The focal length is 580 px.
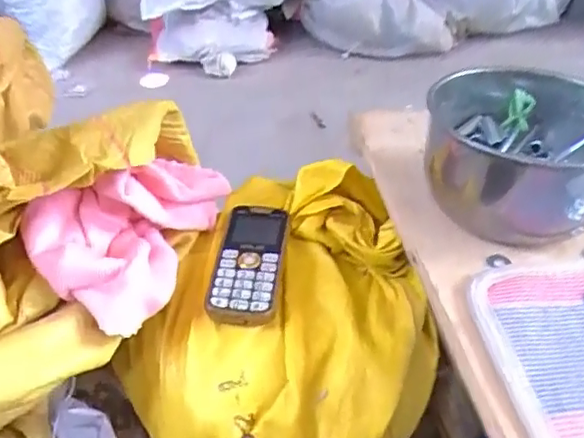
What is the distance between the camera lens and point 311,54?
6.670ft

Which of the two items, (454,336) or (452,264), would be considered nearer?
(454,336)

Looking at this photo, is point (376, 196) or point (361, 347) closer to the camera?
point (361, 347)

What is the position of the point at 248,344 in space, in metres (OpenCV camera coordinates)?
(-0.035, 0.100, 0.466)

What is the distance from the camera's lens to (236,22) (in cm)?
207.8

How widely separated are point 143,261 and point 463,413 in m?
0.304

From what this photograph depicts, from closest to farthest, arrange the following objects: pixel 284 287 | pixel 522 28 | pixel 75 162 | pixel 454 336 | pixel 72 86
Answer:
pixel 454 336, pixel 75 162, pixel 284 287, pixel 72 86, pixel 522 28

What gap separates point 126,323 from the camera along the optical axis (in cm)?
44.0

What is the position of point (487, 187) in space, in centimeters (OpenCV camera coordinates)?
(16.1, -2.6, 47.8)

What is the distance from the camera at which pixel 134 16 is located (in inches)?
71.90

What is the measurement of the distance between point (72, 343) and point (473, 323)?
289 millimetres

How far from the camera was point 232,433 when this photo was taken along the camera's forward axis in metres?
0.435

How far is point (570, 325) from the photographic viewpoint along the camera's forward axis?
1.295 feet

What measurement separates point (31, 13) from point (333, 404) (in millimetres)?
1367

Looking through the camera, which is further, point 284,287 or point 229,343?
point 284,287

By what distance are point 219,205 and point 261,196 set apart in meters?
0.051

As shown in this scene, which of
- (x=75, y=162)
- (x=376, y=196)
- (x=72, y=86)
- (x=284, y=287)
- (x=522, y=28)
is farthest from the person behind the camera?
(x=522, y=28)

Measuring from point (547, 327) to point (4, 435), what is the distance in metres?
0.449

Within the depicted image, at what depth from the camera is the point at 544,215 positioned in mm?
451

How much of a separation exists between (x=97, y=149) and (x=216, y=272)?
138 mm

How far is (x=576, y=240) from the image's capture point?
1.532ft

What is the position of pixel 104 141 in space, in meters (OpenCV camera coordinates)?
(-0.150, -0.062, 0.467)

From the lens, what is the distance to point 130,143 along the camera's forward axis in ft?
1.502
